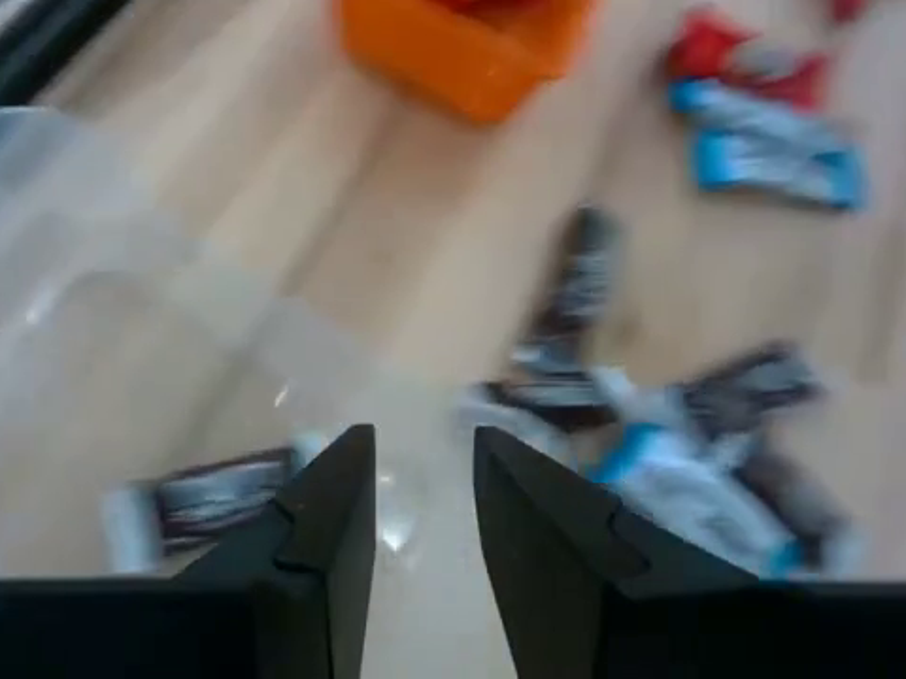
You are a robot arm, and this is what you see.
Q1. How wide is the dark brown candy bar @ <763, 383>, for grasping purposes? Tell me briefly.
A1. Best guess: 2.8 cm.

